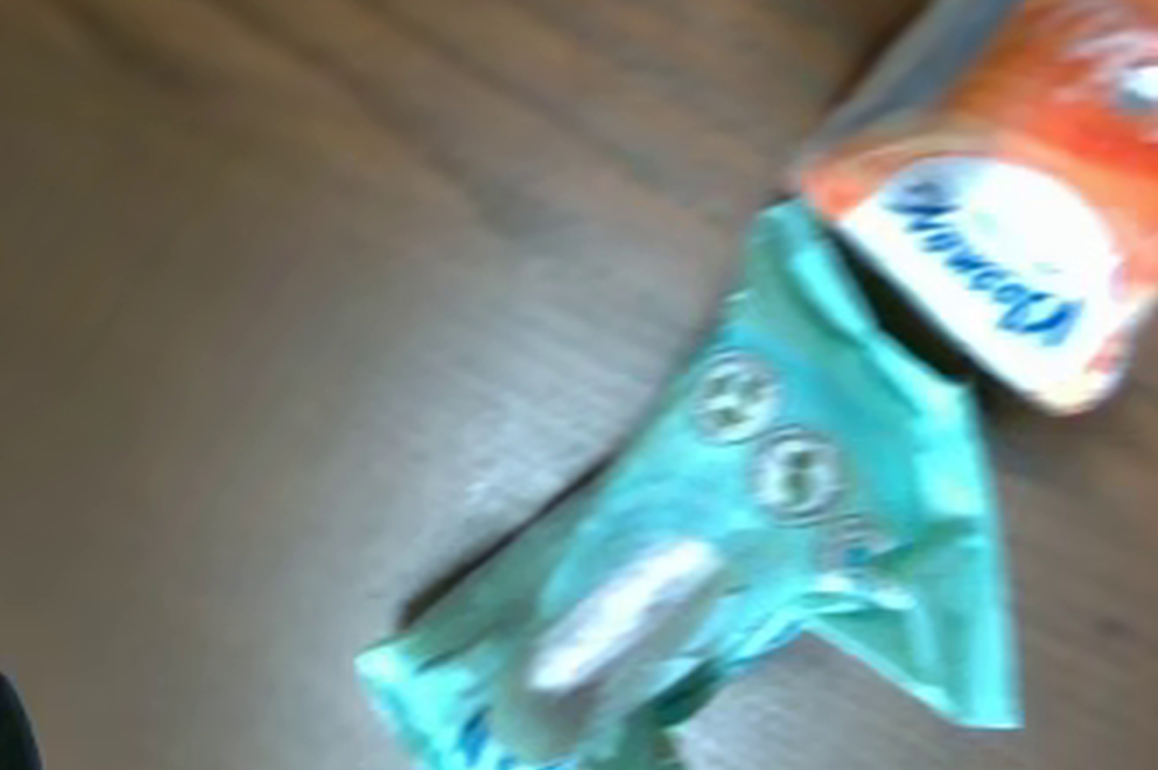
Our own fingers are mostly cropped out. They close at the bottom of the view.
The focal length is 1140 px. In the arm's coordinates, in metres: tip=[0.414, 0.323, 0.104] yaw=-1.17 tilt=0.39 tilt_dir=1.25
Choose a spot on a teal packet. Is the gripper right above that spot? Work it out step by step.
Teal packet: pixel (781, 519)
Spot straight below the gripper: (722, 486)
Error right in the image ≈ 0.008 m
Error up in the image ≈ -0.004 m
Image right, in the arm's axes = (cos(yaw), sin(yaw)) = (cos(-1.17), sin(-1.17)) = (0.390, -0.921)
Image up, in the arm's axes = (-sin(yaw), cos(yaw)) = (0.921, 0.390)
Move = error right × image right + error up × image up = 0.008 × (0.390, -0.921) + (-0.004) × (0.921, 0.390) = (-0.001, -0.009) m
New position = tip + move = (0.414, 0.323) + (-0.001, -0.009) = (0.413, 0.314) m
Distance to move = √((-0.001)² + (-0.009)²) = 0.009 m
Lined up (within 0.02 m)? 0.009 < 0.02, so yes
